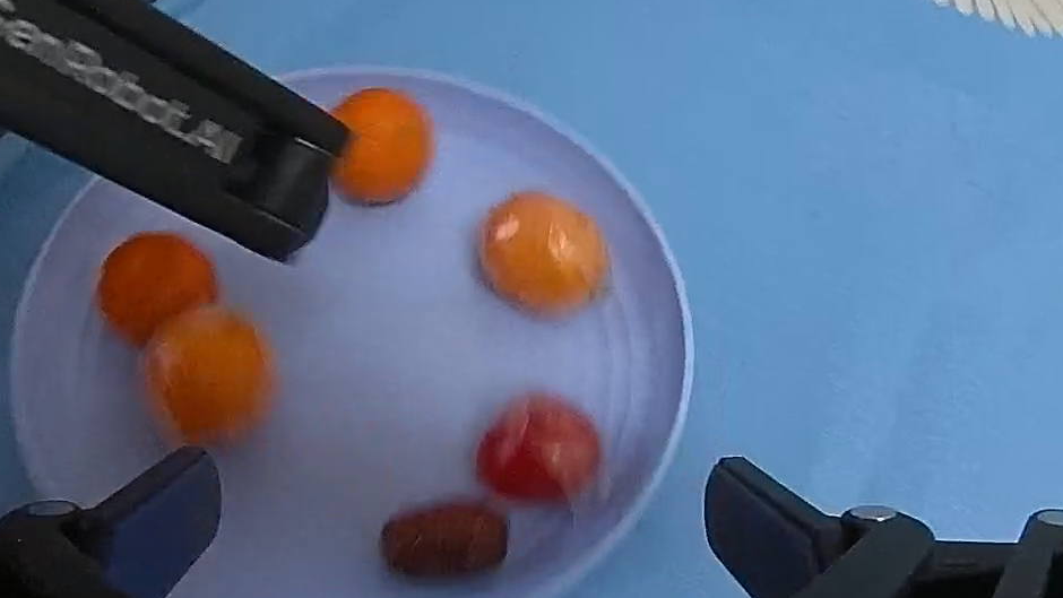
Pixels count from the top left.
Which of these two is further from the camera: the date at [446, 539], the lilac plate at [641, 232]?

the lilac plate

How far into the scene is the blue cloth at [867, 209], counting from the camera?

About 301 millimetres from the camera.

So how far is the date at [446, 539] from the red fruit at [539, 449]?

~34 millimetres

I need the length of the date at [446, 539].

Around 34 millimetres, longest side.

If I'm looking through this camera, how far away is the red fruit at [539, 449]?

217 millimetres, roughly.

